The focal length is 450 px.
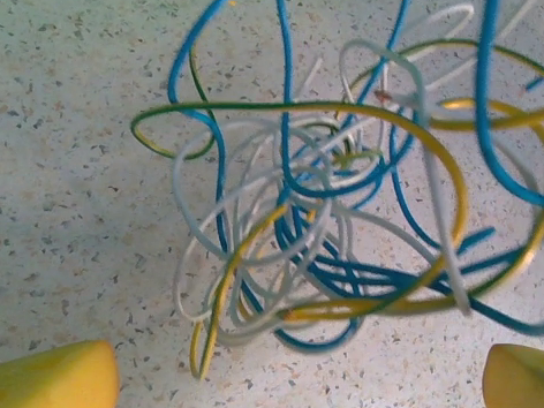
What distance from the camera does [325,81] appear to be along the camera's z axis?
0.215 metres

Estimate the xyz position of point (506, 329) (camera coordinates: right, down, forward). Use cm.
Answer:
(11.6, 6.2, 21.6)

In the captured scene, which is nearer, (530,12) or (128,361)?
(128,361)

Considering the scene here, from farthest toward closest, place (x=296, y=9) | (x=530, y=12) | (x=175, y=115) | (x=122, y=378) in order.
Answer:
(x=530, y=12), (x=296, y=9), (x=175, y=115), (x=122, y=378)

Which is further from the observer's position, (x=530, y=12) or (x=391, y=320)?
(x=530, y=12)

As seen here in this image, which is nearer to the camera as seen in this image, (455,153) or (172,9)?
(172,9)

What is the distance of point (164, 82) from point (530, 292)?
0.689 ft

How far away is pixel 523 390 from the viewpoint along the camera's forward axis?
7.7 centimetres

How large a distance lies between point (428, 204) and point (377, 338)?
73 millimetres

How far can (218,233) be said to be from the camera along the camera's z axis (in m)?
0.169

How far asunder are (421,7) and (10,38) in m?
0.214

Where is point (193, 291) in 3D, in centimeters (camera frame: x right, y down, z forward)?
(-2.8, 3.1, 16.3)

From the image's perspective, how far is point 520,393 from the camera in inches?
3.09

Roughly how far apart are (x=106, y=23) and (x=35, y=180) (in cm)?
7.0

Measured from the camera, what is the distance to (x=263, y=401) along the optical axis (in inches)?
6.33

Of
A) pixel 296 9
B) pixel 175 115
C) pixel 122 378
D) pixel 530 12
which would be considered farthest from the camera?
pixel 530 12

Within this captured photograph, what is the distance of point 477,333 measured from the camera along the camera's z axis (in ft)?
0.683

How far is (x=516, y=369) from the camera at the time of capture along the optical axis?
7.9cm

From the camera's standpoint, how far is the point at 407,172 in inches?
8.65

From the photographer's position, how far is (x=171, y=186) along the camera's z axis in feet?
0.559

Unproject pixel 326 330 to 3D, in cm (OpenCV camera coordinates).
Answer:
(2.2, 5.0, 17.8)

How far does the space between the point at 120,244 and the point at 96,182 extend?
0.024 m
